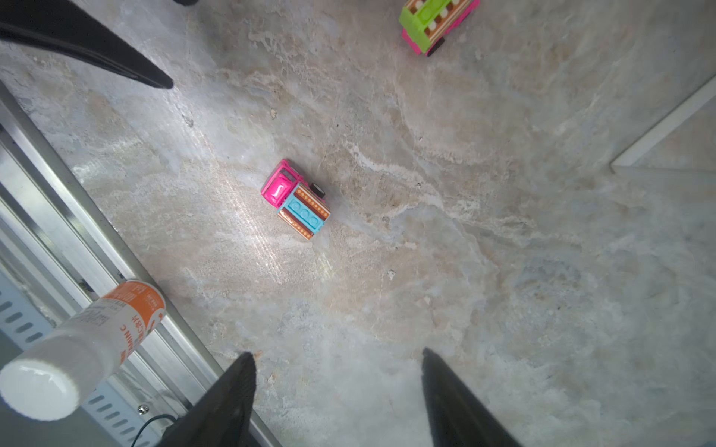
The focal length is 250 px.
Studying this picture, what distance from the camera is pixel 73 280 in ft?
0.69

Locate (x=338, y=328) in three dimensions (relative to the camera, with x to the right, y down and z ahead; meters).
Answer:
(-0.001, 0.092, 0.234)

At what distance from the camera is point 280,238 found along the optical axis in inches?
8.18

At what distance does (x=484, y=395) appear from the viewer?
26.4cm

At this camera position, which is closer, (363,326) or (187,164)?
(187,164)

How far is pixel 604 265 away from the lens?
8.93 inches

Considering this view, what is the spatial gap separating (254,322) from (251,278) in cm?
4.2

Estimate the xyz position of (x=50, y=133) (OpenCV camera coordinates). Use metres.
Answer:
(-0.206, -0.061, 0.178)

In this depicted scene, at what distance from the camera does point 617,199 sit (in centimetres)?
21.0

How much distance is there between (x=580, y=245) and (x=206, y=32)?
0.34 m

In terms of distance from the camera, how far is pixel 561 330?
0.804 ft

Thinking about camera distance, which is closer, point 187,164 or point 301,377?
point 187,164

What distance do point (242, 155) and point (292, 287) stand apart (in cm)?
11.0

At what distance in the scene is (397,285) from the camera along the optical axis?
0.735 ft

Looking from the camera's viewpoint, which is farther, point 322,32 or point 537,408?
point 537,408

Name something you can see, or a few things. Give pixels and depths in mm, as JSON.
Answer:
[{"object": "white bottle", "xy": [77, 349], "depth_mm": 149}]

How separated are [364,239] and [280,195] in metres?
0.08

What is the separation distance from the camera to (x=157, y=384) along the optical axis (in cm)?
24.3
